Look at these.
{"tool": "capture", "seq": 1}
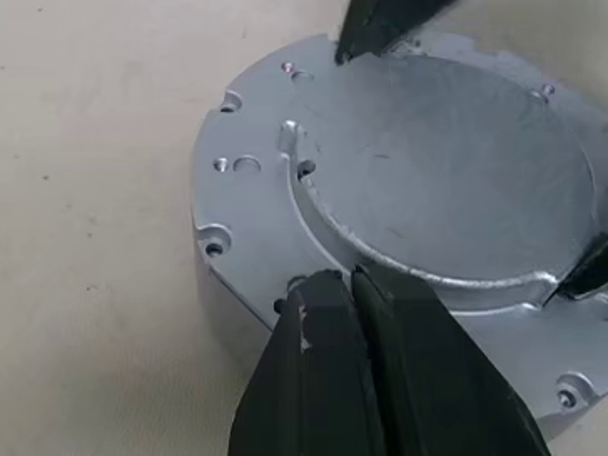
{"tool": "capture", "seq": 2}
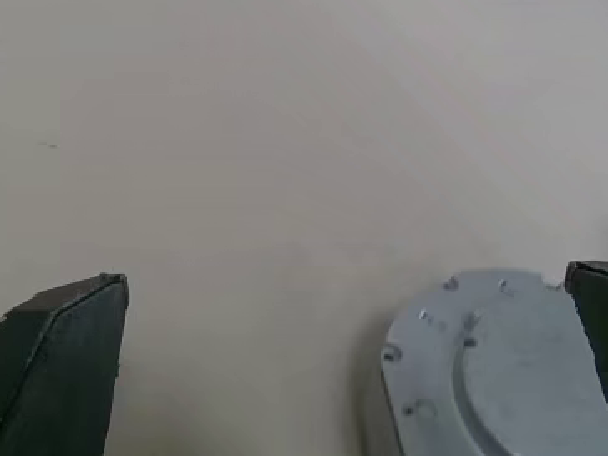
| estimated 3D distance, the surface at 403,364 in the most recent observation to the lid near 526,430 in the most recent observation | 1.3in. |
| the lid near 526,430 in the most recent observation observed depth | 6.4in. |
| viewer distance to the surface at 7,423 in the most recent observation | 2.4in. |
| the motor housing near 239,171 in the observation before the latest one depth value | 4.8in. |
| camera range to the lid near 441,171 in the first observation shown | 4.8in. |
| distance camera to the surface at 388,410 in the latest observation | 6.7in. |
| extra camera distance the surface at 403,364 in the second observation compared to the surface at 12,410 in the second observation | 4.5in. |
